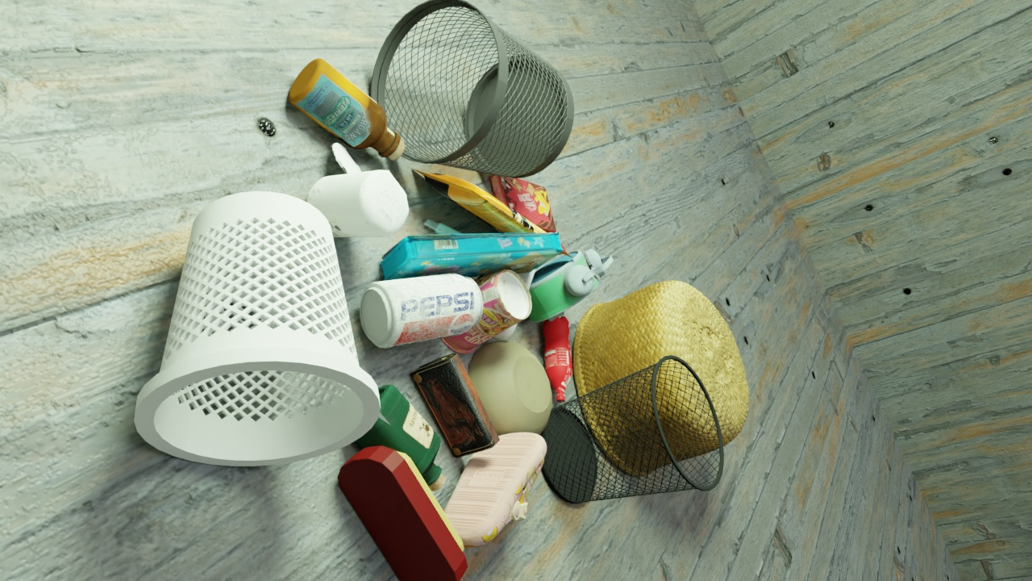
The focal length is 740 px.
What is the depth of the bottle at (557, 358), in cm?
114.7
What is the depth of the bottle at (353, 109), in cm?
95.0
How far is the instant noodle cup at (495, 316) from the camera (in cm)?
99.2
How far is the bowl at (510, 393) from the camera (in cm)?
103.4
